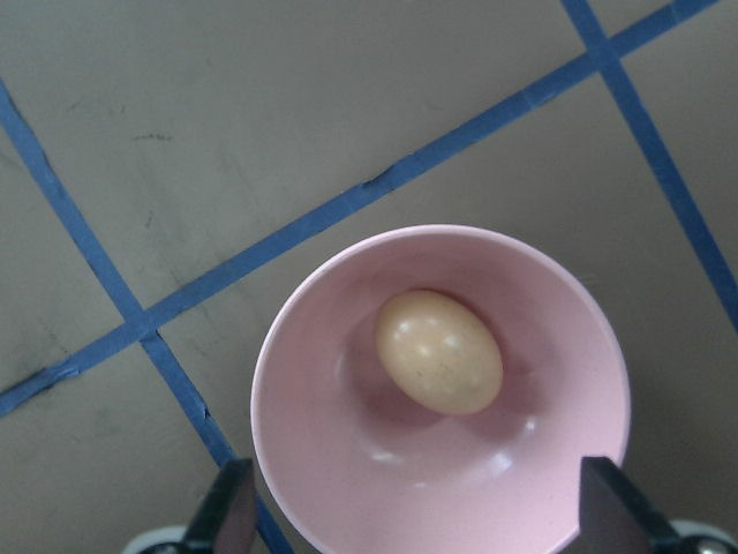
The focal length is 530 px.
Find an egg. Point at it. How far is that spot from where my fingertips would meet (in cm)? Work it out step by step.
Where the fingertips would meet: at (413, 470), depth ≈ 16.0 cm
Egg: at (439, 352), depth ≈ 21.3 cm
Forward = object depth − fingertip depth = 21.3 − 16.0 = 5.3 cm
Right of the fingertips ≈ 1.4 cm
Down from the fingertips ≈ -2.8 cm
Straight-line distance = √(forward² + right² + down²) = √(5.3² + 1.4² + (-2.8)²) = 6.2 cm
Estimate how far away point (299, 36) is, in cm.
23.3
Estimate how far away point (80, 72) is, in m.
0.24
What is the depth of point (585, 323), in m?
0.19
